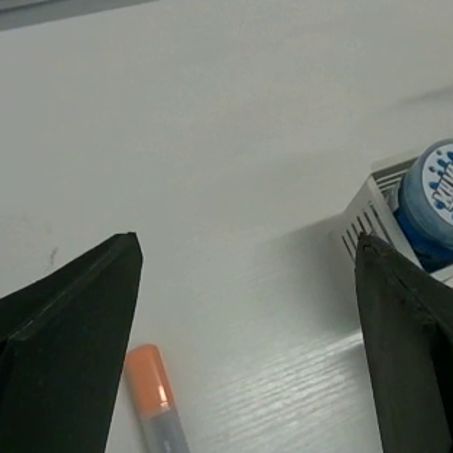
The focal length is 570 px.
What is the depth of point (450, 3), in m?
0.608
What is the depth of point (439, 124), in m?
0.531
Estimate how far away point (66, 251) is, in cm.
41.8
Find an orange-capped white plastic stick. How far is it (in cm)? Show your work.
Position in the image: (144, 370)
Opposite edges: (147, 442), (182, 432)
Size in the image = √((182 − 147)² + (442 − 432)²) = 36 px
Actual size ≈ 2.3 cm
Distance = focal length × actual size / size in the image = 570 × 2.3 / 36 = 36.4 cm
